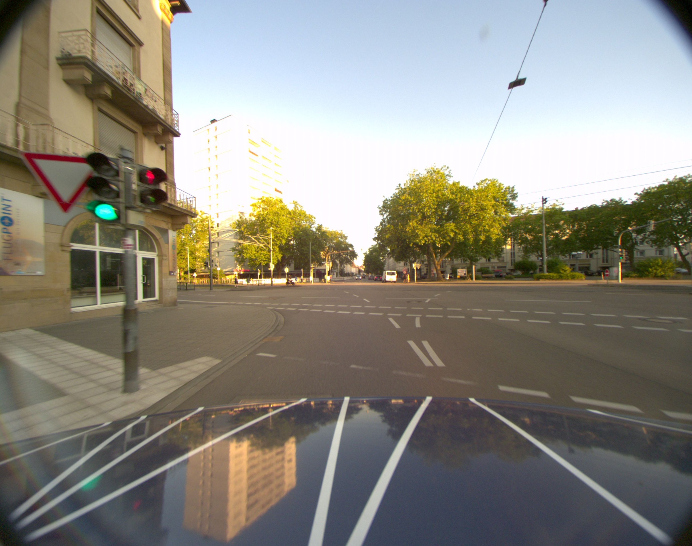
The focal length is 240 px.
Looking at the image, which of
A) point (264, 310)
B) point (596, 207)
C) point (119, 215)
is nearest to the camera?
point (119, 215)

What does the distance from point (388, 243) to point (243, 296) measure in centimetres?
3094

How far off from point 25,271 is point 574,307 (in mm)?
18138

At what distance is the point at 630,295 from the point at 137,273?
82.0 ft

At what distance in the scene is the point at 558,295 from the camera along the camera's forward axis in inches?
545

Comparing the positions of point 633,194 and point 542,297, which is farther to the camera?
point 633,194

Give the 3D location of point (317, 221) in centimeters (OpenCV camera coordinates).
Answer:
(-792, -1450, 6471)

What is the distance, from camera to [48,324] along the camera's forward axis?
7.06 meters

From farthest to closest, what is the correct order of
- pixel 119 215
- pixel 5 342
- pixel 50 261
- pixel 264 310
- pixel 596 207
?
pixel 596 207, pixel 264 310, pixel 50 261, pixel 5 342, pixel 119 215

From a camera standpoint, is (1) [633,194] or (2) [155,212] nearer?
(2) [155,212]

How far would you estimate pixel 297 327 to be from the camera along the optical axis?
8123 millimetres

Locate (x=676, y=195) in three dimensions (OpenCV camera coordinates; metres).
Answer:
(59.09, -14.37, 43.66)

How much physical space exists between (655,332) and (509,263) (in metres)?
86.5

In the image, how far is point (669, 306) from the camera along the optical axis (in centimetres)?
926

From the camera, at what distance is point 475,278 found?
3639 centimetres

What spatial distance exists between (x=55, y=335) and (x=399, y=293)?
1592cm

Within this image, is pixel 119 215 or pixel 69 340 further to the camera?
pixel 69 340

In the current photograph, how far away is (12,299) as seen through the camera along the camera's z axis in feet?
20.7

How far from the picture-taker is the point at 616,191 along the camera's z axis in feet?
55.2

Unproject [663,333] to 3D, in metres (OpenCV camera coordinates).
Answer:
(7.64, 1.40, 5.87)

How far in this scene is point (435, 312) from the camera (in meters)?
9.71

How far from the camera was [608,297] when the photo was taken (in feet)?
40.9

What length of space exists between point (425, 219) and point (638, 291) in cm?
2979
